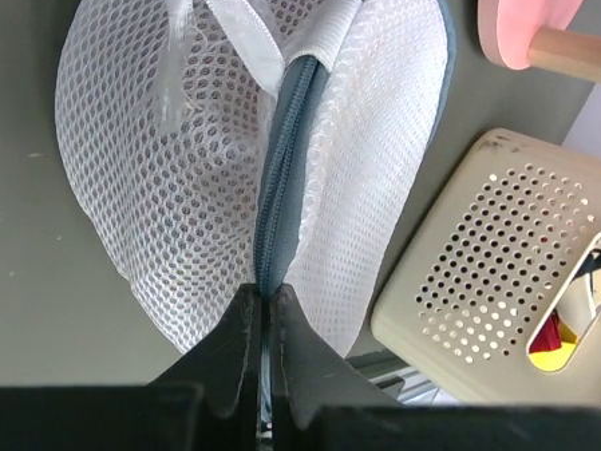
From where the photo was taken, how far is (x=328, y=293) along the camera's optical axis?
0.656 feet

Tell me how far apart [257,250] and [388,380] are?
1.590 feet

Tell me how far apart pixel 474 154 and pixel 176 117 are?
38.5 centimetres

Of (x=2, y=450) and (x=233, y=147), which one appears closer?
(x=2, y=450)

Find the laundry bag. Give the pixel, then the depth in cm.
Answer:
(189, 134), 15.1 cm

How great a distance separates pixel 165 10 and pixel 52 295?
0.136m

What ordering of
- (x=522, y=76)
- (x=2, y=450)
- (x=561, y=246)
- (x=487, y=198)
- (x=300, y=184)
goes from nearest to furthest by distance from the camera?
1. (x=2, y=450)
2. (x=300, y=184)
3. (x=561, y=246)
4. (x=487, y=198)
5. (x=522, y=76)

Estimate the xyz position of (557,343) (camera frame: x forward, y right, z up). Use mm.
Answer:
(562, 267, -123)

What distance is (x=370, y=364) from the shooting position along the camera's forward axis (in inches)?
21.80

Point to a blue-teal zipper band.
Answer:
(281,173)

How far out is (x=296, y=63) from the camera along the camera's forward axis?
0.431 feet

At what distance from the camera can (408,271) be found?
1.560 ft

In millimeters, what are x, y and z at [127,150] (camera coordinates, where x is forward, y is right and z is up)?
(160, -54, 23)

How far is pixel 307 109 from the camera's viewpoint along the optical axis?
0.431ft

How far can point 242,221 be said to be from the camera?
151mm

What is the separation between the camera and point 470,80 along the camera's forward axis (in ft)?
1.420

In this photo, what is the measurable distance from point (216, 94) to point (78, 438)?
13.0 cm

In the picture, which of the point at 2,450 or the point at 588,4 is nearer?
the point at 2,450

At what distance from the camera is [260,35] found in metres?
0.135
